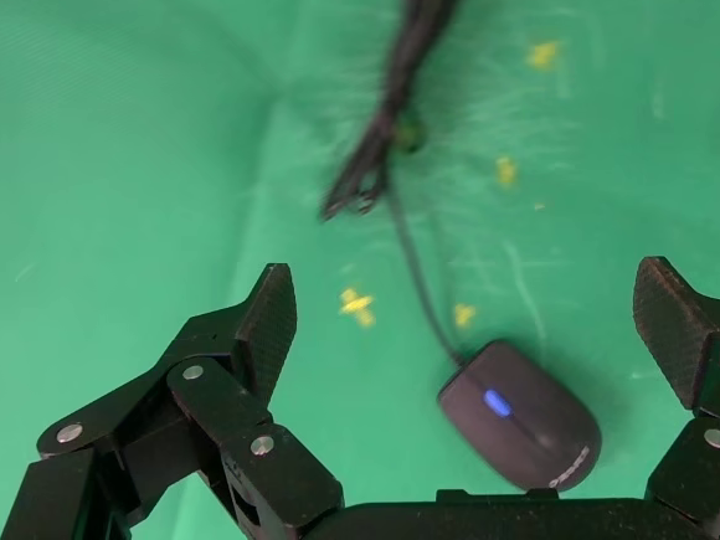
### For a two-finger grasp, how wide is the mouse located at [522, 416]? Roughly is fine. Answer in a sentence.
I'd say 6 cm.

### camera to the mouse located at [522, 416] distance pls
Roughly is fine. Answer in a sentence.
It's roughly 29 cm from the lens.

